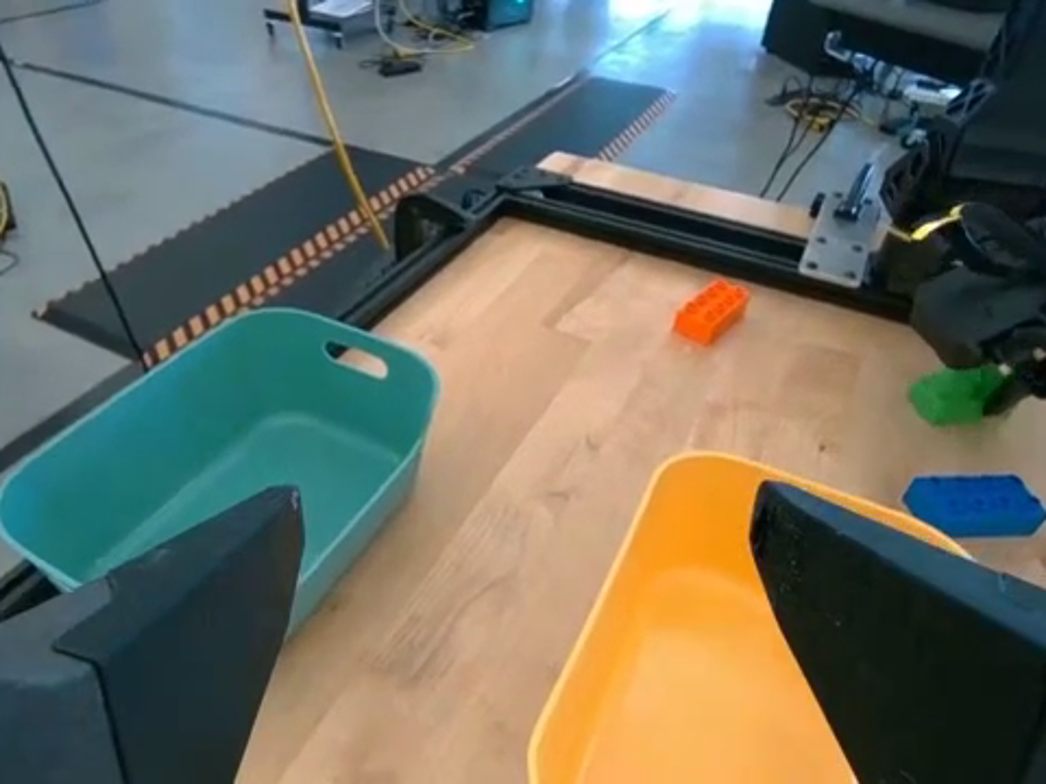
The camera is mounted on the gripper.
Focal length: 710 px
width of the blue block at pixel 964,504? No need to be exact.
36 mm.
Which has the larger depth value, the blue block at pixel 964,504 or the green block at pixel 949,395?
The green block.
distance from camera to the teal bin at pixel 262,414? No need to be exact.
460 mm.
How much distance separates the camera from the yellow bin at pixel 683,704? No need to be exact.
330 mm.
